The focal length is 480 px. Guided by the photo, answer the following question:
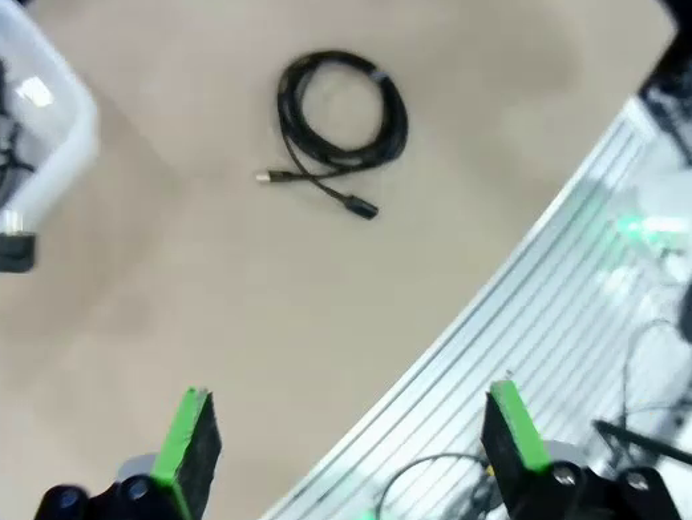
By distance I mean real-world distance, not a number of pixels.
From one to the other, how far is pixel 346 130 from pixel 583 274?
48.1cm

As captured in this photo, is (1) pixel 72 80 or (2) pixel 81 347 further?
(2) pixel 81 347

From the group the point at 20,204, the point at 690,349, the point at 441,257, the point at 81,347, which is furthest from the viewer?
the point at 690,349

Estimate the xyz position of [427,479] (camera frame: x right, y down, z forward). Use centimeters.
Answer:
(12.0, 32.5, 65.9)

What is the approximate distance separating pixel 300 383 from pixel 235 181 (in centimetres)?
21.0

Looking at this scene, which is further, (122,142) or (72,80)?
(122,142)

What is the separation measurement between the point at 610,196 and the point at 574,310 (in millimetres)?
209

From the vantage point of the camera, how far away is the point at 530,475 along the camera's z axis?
0.328 ft

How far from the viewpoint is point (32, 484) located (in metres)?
0.404

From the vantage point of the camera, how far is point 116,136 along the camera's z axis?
0.433m

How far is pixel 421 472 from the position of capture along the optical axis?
65.7 cm

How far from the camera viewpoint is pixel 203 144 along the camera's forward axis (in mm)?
452

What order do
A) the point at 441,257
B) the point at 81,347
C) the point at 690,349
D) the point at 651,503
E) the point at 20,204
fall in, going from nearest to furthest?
the point at 651,503
the point at 20,204
the point at 81,347
the point at 441,257
the point at 690,349

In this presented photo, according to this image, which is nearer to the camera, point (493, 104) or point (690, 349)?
point (493, 104)

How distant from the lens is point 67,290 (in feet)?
1.378

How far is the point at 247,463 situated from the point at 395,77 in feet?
1.431

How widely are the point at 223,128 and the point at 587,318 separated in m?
0.627

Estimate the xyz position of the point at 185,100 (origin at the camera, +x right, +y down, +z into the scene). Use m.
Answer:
(-0.161, -0.161, 0.449)

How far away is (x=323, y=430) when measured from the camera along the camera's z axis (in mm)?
475

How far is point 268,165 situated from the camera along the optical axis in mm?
466

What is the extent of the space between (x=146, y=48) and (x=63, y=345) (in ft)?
1.028

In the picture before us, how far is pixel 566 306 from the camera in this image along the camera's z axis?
2.339 feet

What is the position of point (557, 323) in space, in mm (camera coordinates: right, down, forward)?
(334, 100, 708)
